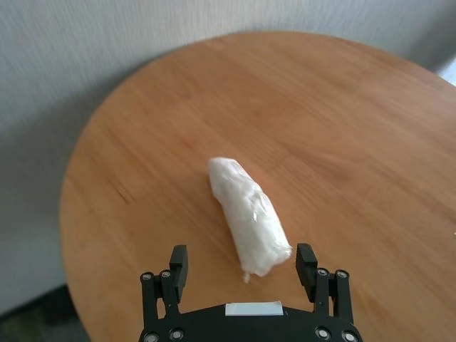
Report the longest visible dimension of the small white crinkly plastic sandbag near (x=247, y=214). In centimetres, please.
Around 12.6 centimeters, longest side.
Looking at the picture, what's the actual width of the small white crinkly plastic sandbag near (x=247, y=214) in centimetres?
Approximately 4.7 centimeters.
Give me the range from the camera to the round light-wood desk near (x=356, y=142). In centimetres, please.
That's 37.1 centimeters.
